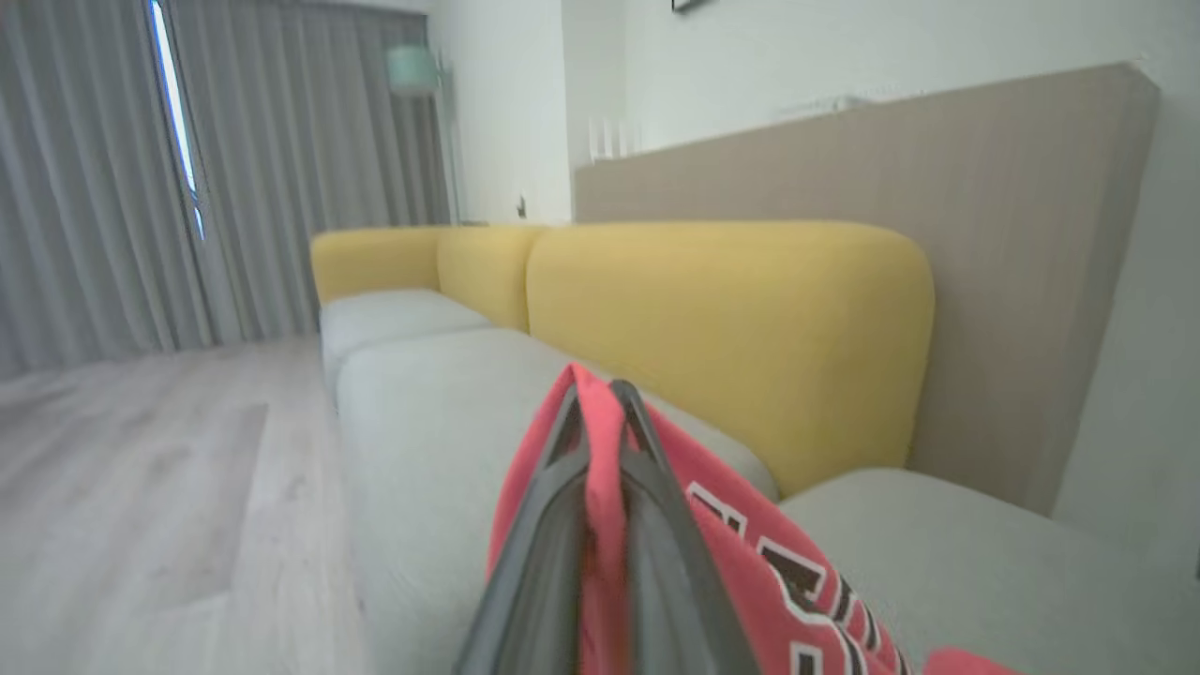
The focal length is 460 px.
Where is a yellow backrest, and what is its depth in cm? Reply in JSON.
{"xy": [760, 320], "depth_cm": 74.5}
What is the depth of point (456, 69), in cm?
267.3
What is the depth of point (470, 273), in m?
2.015
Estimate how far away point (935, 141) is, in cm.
76.1
